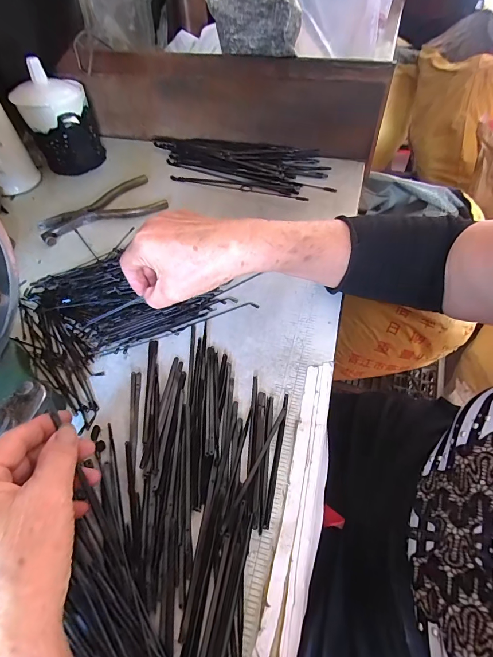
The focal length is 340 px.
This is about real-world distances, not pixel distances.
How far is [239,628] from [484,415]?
0.680 feet

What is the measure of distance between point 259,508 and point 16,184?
1.734 feet

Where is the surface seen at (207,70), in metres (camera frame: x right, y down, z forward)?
(-0.055, -0.360, 0.473)

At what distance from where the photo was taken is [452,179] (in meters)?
1.26

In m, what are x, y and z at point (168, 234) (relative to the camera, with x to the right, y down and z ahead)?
(-0.062, -0.075, 0.271)

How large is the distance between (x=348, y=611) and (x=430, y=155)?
1.38 meters

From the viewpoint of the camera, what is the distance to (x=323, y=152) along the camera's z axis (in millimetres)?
507

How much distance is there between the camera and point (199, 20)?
552mm

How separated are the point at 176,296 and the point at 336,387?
0.62 m

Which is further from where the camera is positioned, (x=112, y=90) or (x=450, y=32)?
(x=450, y=32)

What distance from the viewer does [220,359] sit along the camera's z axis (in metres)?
0.31

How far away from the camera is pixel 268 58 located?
0.45 metres

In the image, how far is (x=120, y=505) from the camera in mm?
241

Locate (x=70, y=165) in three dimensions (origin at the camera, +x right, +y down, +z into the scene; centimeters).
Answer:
(-25.3, -23.5, 48.9)

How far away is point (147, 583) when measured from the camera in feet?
0.69

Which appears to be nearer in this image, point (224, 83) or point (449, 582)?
point (449, 582)

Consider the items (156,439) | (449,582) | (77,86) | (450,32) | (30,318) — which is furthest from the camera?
(450,32)

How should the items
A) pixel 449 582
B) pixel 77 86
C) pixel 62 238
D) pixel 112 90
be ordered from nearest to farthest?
pixel 449 582
pixel 62 238
pixel 77 86
pixel 112 90

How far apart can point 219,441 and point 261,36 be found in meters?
0.49

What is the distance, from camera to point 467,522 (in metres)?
0.21

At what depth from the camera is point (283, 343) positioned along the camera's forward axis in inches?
12.53

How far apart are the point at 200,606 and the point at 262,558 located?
1.79 inches

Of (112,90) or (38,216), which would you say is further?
(112,90)
